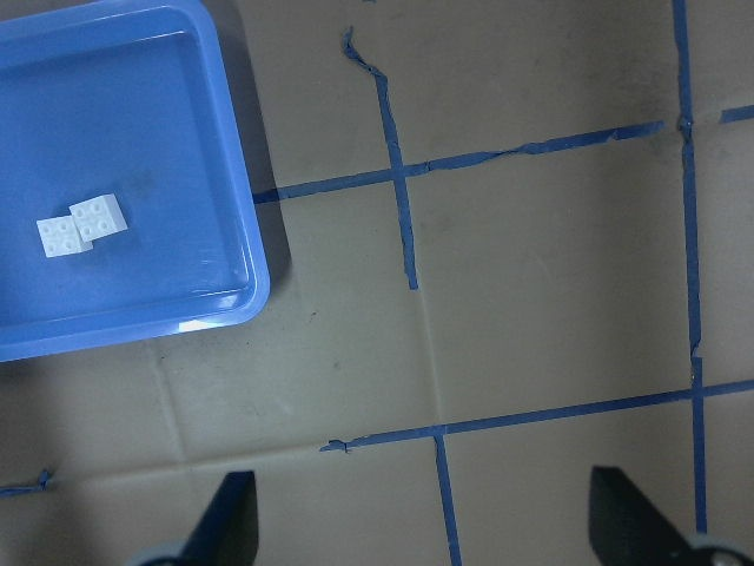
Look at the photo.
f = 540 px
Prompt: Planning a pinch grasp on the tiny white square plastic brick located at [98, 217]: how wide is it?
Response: 3.8 cm

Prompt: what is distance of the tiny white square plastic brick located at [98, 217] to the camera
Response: 45.5 cm

